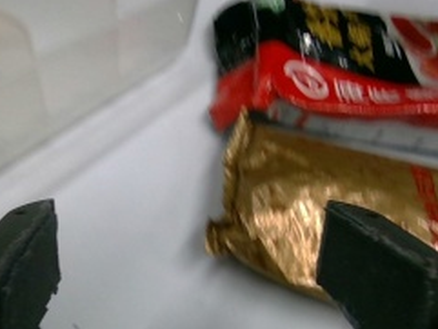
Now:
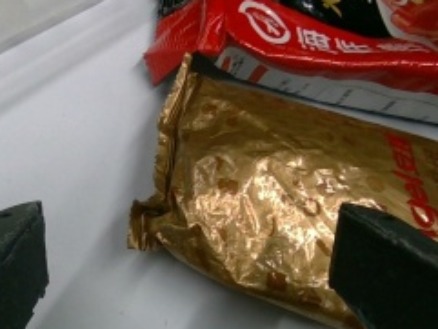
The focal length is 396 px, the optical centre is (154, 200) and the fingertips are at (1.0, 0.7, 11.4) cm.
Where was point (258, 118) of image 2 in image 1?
[301, 156]
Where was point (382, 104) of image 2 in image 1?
[412, 141]
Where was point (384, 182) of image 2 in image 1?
[405, 204]
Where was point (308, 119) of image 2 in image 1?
[342, 156]
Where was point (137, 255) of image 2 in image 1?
[211, 259]
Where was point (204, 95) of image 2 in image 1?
[258, 140]
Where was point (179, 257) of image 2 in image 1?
[243, 259]
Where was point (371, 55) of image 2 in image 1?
[399, 104]
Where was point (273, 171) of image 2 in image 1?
[313, 196]
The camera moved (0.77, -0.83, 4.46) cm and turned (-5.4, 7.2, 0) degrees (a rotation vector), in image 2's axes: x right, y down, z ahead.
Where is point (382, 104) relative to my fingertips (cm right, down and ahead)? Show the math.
In image 1: (412, 141)
Lens distortion: small
Without the rotation = (412, 141) rotated by (5.4, -7.2, 0) degrees = (350, 108)
Disparity in x = 350 - 382 = -32 px
Pixels from centre = 350 - 154 = 196 px
Depth = (focal length · move right - pixels from centre · move ahead) / disparity = (396 · 0.77 - 196 · 4.46) / (-32) = (304.92 - 874.16) / (-32) = -569.24 / (-32) = 17.8 cm
Right of the camera ≈ 10.4 cm
Down from the camera ≈ -4.3 cm
Offset = (right, down, depth) - fingertips = (10.4, -4.3, 17.8) - (1.0, 0.7, 11.4) = (9.4, -5.0, 6.4) cm
Would the fingertips close on that exact spot? no
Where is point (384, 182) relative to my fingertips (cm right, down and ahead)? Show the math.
In image 1: (405, 204)
Lens distortion: small
Without the rotation = (405, 204) rotated by (5.4, -7.2, 0) degrees = (341, 168)
Disparity in x = 341 - 384 = -43 px
Pixels from centre = 341 - 154 = 187 px
Depth = (focal length · move right - pixels from centre · move ahead) / disparity = (396 · 0.77 - 187 · 4.46) / (-43) = (304.92 - 834.02) / (-43) = -529.1 / (-43) = 12.3 cm
Right of the camera = (x - centre x) · depth / focal length = (384 - 154) · 12.3 / 396 = 7.1 cm
Down from the camera = (y - centre y) · depth / focal length = (182 - 200) · 12.3 / 396 = -0.6 cm
Offset = (right, down, depth) - fingertips = (7.1, -0.6, 12.3) - (1.0, 0.7, 11.4) = (6.1, -1.3, 0.9) cm
Would the fingertips close on that exact spot? no
